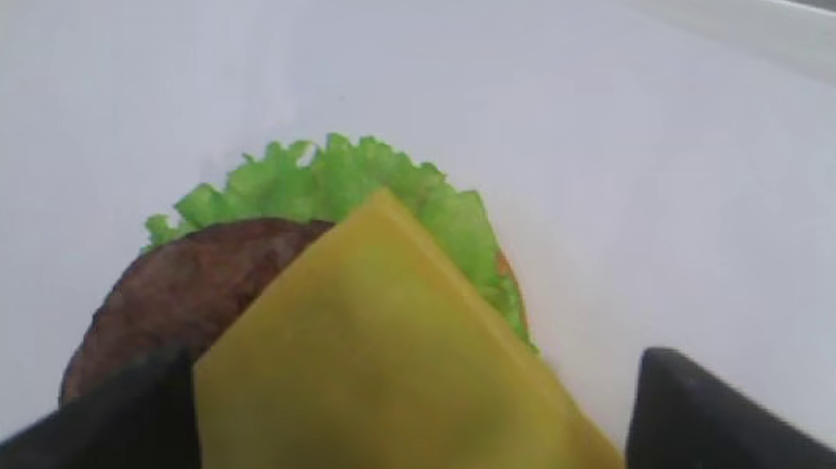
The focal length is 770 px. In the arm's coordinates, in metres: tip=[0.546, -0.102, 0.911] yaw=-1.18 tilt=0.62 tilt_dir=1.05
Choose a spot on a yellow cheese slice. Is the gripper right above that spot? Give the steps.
Yellow cheese slice: pixel (403, 468)
Where the gripper would land: (487, 386)
Offset right in the picture ≈ -0.017 m
Offset up in the picture ≈ -0.017 m
Picture right, in the arm's axes = (cos(yaw), sin(yaw)) = (cos(-1.18), sin(-1.18)) = (0.381, -0.925)
Picture up, in the arm's axes = (-sin(yaw), cos(yaw)) = (0.925, 0.381)
Move = offset right × picture right + offset up × picture up = -0.017 × (0.381, -0.925) + (-0.017) × (0.925, 0.381) = (-0.022, 0.009) m
Goal = tip + move = (0.546, -0.102) + (-0.022, 0.009) = (0.524, -0.093) m
Distance to move = √((-0.022)² + 0.009²) = 0.024 m
Lined up (within 0.02 m)? 0.024 ≥ 0.02, so no
